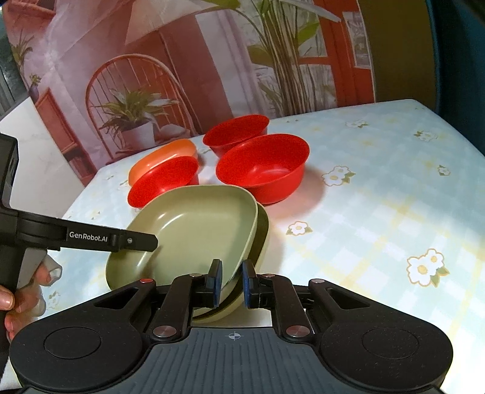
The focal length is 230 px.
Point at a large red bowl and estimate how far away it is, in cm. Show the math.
Position in the image: (228, 134)
Edges: (208, 146), (266, 116)
Apparent size = √((266 − 208)² + (146 − 116)²) = 65 px
Actual size ≈ 11.3 cm
Distance = focal length × actual size ÷ apparent size = 230 × 11.3 ÷ 65 = 40.0 cm
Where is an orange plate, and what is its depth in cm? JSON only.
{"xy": [177, 148], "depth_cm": 47.4}
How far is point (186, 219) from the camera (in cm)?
22.8
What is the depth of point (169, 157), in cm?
47.8
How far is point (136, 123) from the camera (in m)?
0.663
